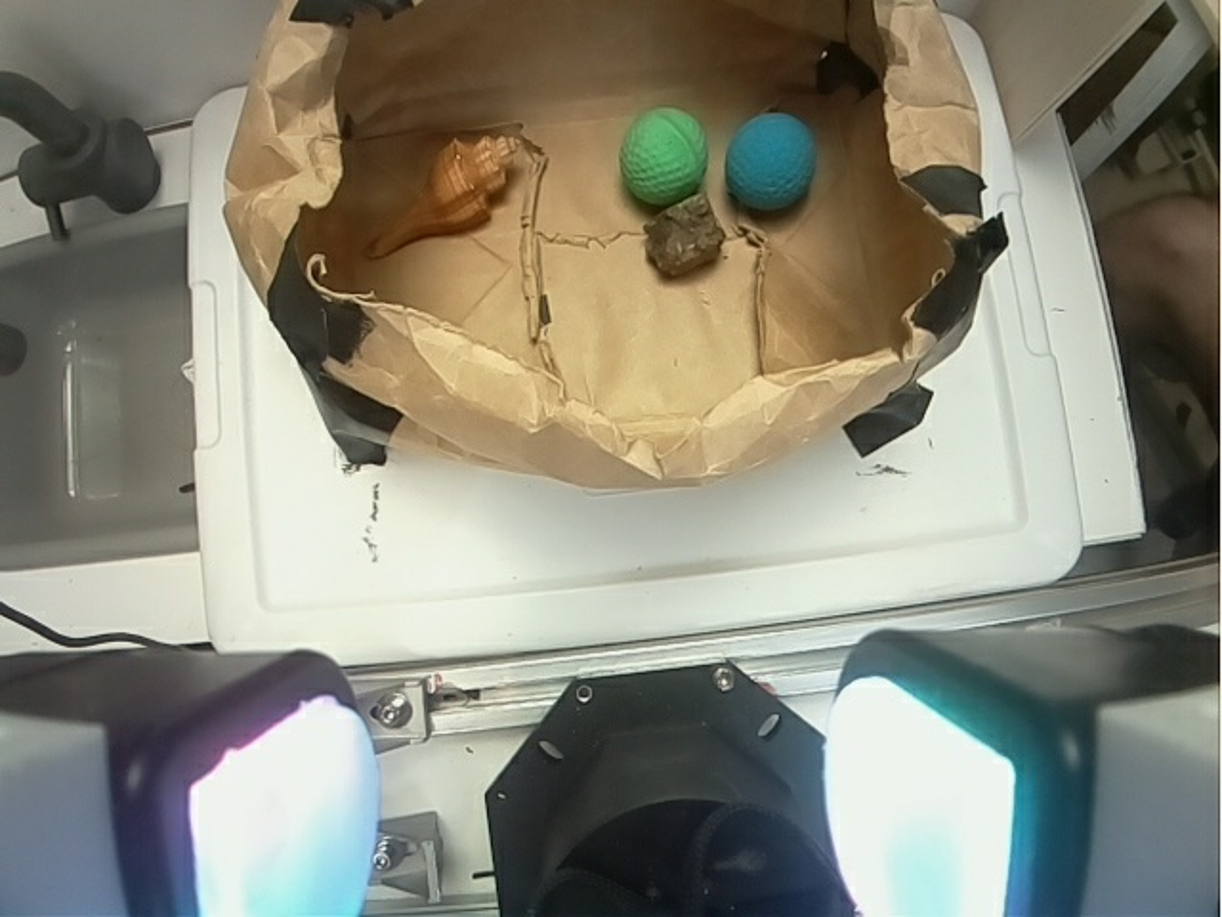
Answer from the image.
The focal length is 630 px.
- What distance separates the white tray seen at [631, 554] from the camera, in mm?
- I'd estimate 299 millimeters.
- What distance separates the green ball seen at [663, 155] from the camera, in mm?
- I'd estimate 278 millimeters.
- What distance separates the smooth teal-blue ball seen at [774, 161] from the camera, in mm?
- I'd estimate 278 millimeters.
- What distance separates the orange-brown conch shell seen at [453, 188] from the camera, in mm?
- I'd estimate 280 millimeters.
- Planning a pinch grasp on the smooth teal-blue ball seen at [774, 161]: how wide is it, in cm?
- Close to 4.1 centimeters.
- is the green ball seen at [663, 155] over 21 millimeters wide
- Yes
